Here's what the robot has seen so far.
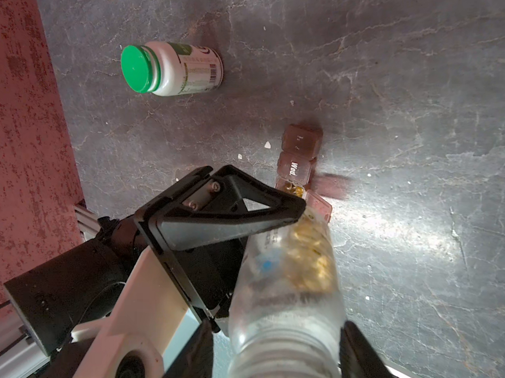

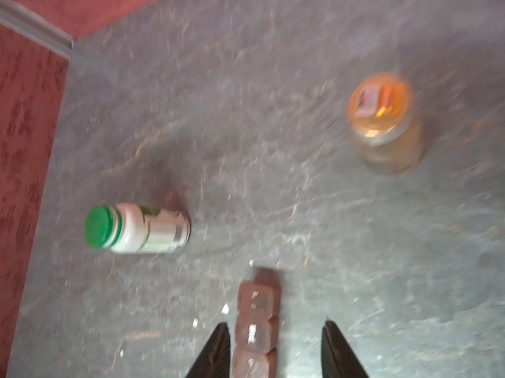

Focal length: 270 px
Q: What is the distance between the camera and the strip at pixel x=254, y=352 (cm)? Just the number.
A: 25.8
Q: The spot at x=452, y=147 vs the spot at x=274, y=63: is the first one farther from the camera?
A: Nope
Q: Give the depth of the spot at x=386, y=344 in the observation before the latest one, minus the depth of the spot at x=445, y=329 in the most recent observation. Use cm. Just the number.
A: 12.8
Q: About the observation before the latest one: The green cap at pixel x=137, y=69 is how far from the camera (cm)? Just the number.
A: 26.6
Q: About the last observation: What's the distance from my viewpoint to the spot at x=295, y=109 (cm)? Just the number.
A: 30.5
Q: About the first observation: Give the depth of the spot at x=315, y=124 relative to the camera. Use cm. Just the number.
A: 29.2
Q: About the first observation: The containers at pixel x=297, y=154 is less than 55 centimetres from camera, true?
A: Yep
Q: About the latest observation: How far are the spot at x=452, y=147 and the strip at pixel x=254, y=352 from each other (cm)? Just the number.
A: 24.9
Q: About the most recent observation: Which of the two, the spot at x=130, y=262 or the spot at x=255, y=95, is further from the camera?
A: spot at x=130, y=262
